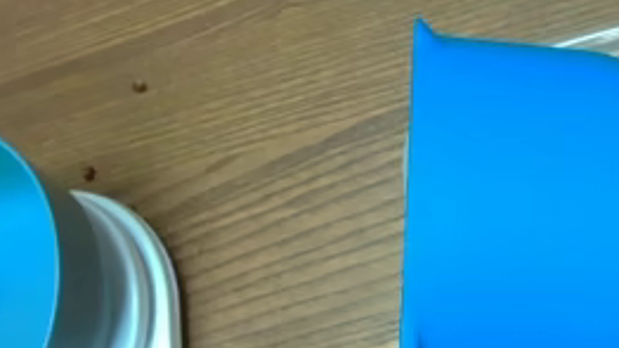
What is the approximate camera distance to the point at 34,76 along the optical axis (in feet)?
1.68

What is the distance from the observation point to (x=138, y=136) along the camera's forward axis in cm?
46.8

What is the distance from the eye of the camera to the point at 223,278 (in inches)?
16.43

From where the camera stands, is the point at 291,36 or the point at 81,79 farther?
the point at 81,79

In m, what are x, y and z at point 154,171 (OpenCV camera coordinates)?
(-0.086, -0.002, 0.455)

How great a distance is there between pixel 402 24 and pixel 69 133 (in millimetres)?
213

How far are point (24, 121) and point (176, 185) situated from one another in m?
0.12

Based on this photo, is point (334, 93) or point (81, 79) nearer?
point (334, 93)

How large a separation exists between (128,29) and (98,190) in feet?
0.34

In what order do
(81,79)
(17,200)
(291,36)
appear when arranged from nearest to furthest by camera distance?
(17,200) < (291,36) < (81,79)

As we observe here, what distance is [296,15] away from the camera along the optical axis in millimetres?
449

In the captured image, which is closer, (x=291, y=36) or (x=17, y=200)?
(x=17, y=200)

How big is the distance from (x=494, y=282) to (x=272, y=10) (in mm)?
387

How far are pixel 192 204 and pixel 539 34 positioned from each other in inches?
8.27

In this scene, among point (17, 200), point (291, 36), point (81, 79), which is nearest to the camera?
point (17, 200)

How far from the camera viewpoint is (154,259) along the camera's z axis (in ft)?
1.35

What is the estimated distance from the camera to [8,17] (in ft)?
1.76

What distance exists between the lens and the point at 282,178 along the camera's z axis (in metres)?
0.42

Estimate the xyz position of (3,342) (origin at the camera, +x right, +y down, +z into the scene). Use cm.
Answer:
(-15.1, 8.4, 41.3)

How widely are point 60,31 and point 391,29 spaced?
223 millimetres

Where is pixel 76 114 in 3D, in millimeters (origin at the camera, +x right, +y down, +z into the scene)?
(-138, -36, 490)

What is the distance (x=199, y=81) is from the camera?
1.514 feet

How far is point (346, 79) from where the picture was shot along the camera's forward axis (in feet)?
1.39
